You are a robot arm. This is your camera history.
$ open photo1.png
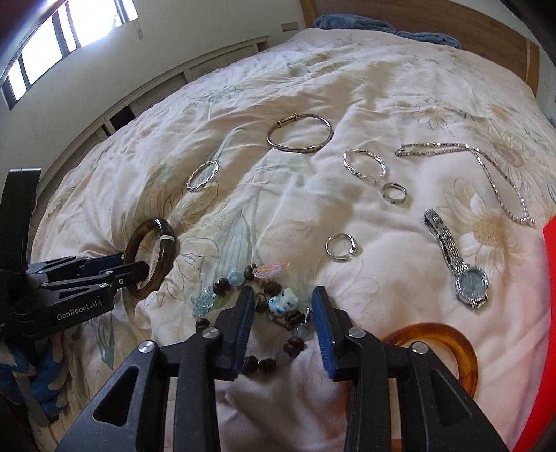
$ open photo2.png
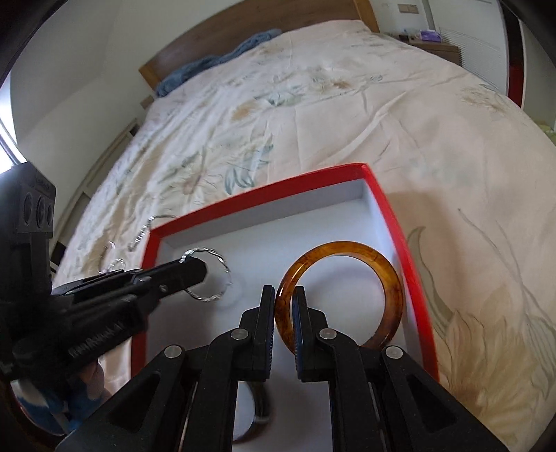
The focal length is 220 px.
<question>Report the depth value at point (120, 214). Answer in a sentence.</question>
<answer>The camera is 37.7 cm from point (120, 214).</answer>
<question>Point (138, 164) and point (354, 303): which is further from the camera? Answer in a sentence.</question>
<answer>Point (138, 164), it's more distant.</answer>
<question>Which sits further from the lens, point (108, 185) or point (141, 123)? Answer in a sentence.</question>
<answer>That's point (141, 123).</answer>
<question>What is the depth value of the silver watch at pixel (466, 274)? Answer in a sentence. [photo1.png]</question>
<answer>It's roughly 9.2 cm from the lens.</answer>
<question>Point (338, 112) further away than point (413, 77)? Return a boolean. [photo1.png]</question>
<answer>False</answer>
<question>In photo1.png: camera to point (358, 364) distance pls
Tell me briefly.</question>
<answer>Around 5.9 cm.</answer>
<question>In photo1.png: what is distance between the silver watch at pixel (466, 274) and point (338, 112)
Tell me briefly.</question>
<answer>About 21.7 cm.</answer>
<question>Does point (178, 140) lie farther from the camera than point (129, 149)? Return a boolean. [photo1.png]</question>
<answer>False</answer>
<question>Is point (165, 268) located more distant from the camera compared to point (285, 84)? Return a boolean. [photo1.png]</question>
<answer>False</answer>
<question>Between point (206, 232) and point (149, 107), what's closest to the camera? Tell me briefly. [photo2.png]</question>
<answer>Point (206, 232).</answer>
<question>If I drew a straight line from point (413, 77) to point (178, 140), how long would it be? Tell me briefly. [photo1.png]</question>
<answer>Estimated: 45.5 cm.</answer>
